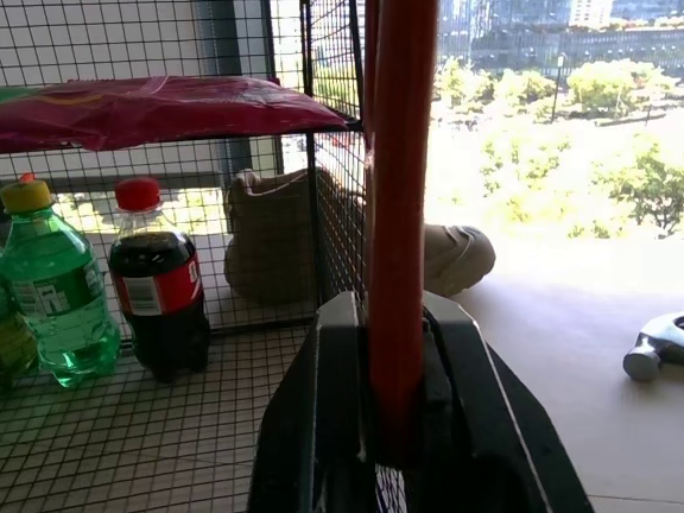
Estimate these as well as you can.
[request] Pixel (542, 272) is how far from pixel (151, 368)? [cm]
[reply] 40.7
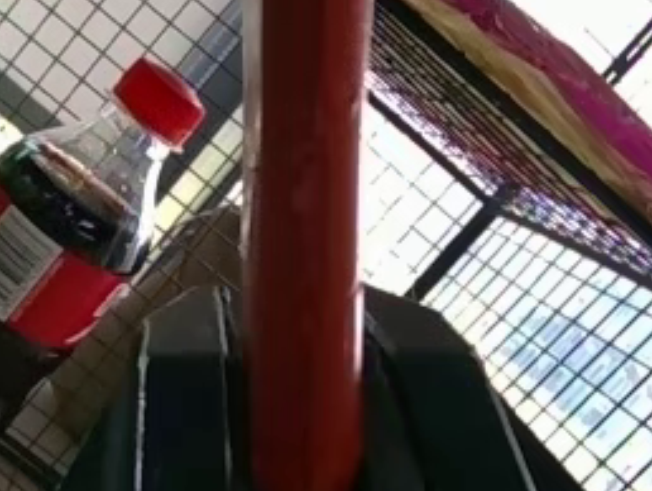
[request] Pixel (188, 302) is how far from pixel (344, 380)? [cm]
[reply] 2.3
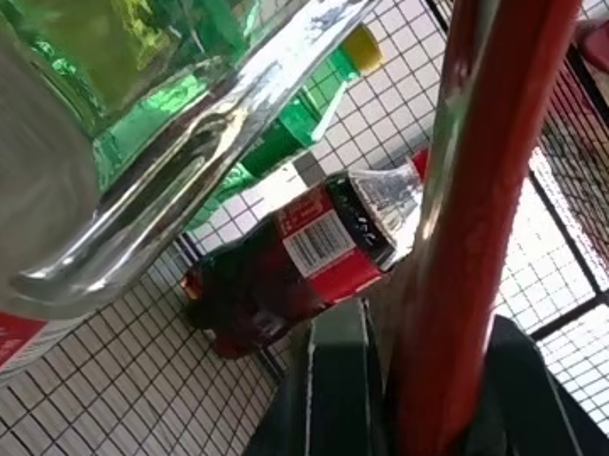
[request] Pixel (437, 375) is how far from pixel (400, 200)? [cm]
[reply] 29.8
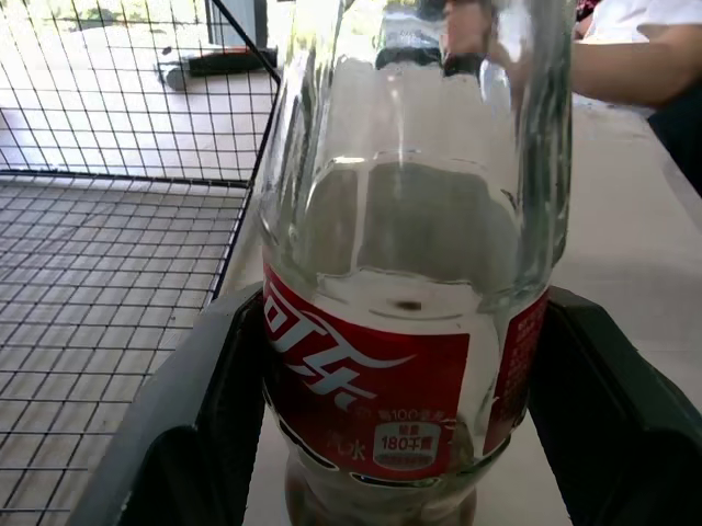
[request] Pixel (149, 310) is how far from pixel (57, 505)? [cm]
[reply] 8.3
